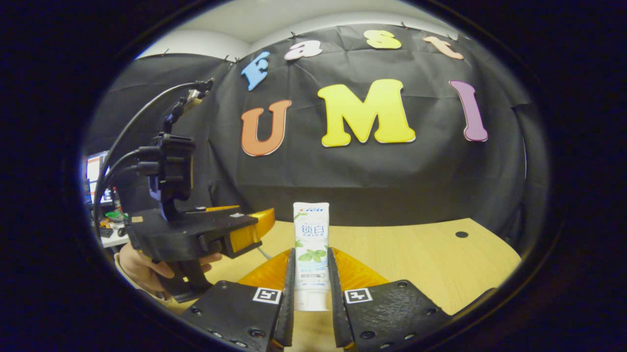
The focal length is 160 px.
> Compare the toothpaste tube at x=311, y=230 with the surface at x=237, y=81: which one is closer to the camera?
the toothpaste tube at x=311, y=230
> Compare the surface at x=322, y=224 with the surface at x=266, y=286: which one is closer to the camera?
the surface at x=266, y=286
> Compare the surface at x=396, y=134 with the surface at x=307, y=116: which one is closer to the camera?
the surface at x=396, y=134
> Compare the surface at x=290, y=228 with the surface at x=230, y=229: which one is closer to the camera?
the surface at x=230, y=229
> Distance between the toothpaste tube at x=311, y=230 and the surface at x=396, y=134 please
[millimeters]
roughly 515 millimetres
